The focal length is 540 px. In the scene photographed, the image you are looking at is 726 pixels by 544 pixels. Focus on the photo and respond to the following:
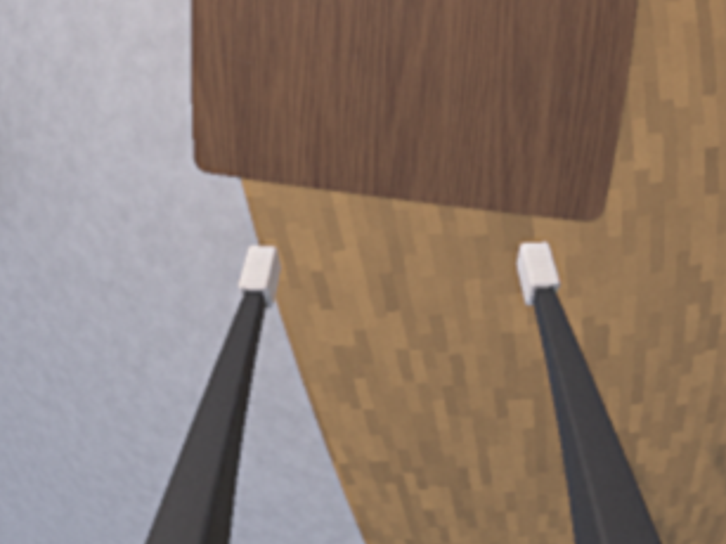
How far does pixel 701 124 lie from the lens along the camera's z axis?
0.315 m

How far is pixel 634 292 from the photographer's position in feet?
1.273

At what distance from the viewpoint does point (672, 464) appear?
469 mm

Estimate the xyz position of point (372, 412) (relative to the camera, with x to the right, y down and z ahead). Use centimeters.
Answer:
(0.8, 13.6, 50.5)

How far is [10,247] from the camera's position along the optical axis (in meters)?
1.634

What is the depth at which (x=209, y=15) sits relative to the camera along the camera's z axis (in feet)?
1.170

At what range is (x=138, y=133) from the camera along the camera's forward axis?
4.224 ft

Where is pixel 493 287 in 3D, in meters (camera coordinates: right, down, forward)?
(0.101, 0.014, 0.412)

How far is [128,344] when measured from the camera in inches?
65.78

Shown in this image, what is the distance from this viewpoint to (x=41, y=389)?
198.6 cm

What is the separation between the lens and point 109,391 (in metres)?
1.831

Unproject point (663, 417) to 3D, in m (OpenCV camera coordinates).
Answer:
(0.276, 0.149, 0.442)

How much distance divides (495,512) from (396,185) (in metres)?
0.387
